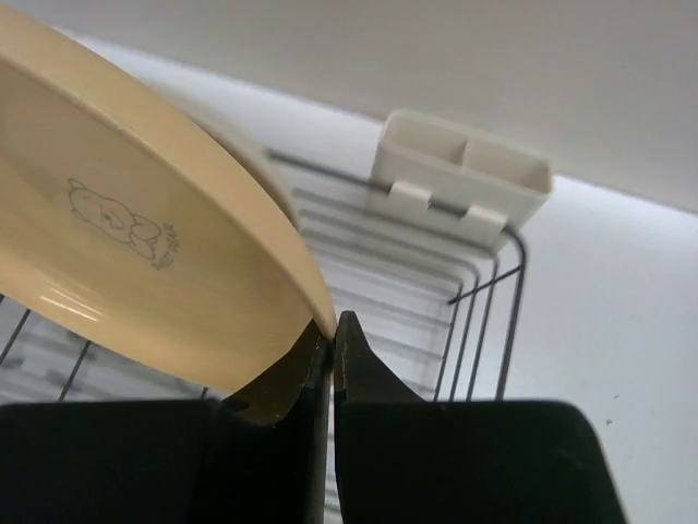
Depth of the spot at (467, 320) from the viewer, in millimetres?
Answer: 408 mm.
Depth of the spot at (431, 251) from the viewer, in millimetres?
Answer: 404 mm.
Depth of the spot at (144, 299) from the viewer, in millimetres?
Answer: 193 mm.
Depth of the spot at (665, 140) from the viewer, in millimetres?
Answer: 366 mm.
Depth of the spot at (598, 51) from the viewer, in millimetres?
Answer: 311 mm.
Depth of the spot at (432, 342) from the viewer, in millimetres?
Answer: 401 mm.
